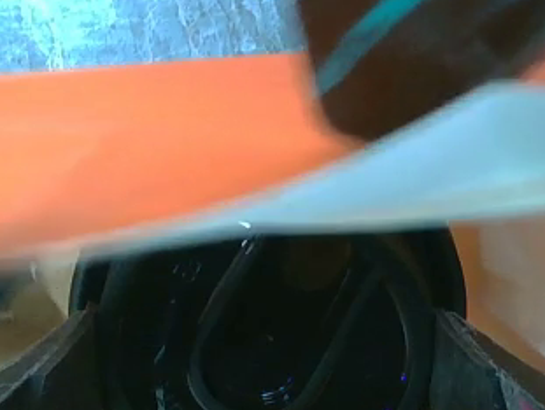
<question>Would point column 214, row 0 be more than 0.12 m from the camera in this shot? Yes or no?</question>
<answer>Yes</answer>
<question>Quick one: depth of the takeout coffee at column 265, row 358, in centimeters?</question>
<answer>15.1 cm</answer>
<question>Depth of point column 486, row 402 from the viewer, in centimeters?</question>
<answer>10.7 cm</answer>
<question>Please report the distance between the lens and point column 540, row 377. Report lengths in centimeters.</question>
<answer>10.4 cm</answer>
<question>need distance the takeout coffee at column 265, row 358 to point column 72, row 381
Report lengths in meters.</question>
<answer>0.046 m</answer>
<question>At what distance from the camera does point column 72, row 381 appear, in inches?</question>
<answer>4.7 in</answer>
